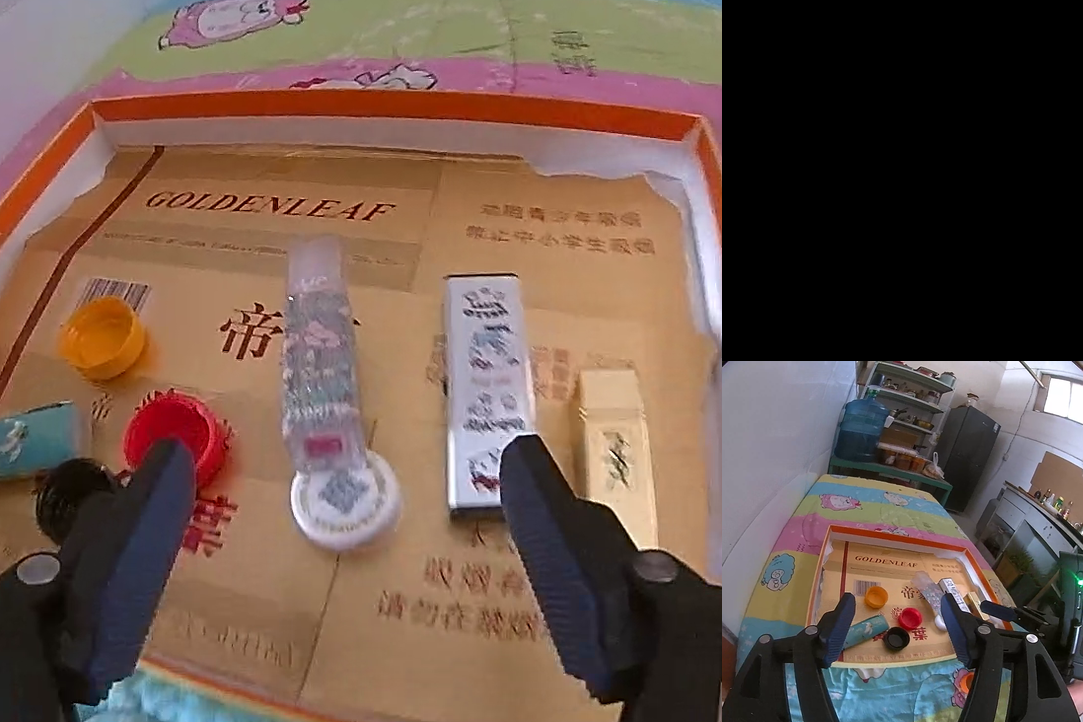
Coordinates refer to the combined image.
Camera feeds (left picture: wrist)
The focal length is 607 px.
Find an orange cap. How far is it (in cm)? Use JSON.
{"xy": [105, 336], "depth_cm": 21.2}
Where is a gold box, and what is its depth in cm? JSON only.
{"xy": [617, 455], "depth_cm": 14.6}
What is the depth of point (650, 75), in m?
0.300
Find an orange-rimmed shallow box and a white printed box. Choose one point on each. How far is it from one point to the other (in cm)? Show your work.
Orange-rimmed shallow box: at (399, 110), depth ~ 25.7 cm
White printed box: at (484, 385), depth ~ 17.1 cm
Gap in the image plane ~ 10.8 cm
Depth gap = 25.7 - 17.1 = 8.6 cm
Distance = sqrt(gap in the image plane**2 + depth gap**2) = sqrt(10.8**2 + 8.6**2) = 13.8 cm
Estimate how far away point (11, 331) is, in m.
0.228
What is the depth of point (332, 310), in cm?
17.8
